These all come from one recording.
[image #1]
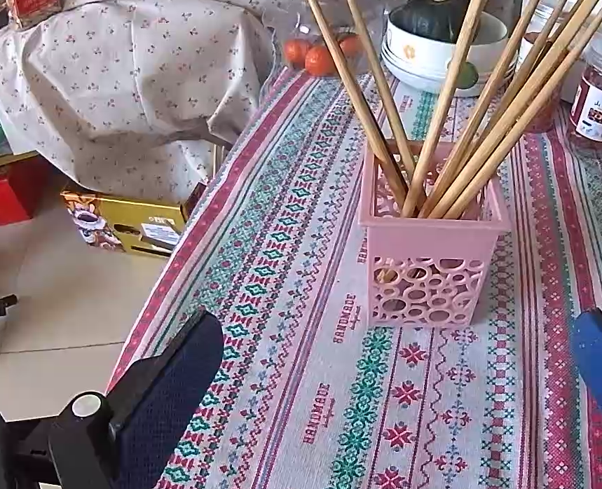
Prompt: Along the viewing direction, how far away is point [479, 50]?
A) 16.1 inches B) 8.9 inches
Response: A)

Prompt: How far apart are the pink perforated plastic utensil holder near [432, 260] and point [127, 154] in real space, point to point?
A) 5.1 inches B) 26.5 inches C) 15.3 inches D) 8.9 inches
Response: B)

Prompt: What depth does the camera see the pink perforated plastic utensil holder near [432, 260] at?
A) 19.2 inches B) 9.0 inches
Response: B)

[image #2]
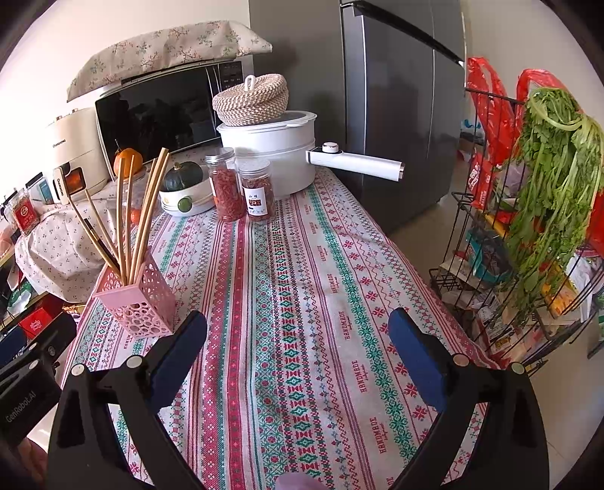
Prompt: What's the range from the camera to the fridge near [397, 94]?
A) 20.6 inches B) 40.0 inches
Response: A)

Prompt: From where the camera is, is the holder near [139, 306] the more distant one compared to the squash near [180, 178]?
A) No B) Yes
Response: A)

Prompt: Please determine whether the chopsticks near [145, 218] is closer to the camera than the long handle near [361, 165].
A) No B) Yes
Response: B)

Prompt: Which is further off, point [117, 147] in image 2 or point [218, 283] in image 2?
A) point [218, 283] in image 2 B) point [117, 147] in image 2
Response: B)

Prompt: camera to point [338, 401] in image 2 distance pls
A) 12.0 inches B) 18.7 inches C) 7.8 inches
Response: C)

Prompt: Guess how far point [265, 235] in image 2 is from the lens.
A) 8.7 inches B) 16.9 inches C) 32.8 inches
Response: B)

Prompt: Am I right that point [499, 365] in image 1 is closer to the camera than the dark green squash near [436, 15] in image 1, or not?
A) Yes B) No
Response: A)

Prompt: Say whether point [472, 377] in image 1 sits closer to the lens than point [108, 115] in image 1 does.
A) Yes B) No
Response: A)

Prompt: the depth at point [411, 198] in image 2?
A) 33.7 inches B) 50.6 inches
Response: A)

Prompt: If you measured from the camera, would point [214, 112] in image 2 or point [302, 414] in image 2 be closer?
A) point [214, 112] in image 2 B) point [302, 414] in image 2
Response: B)

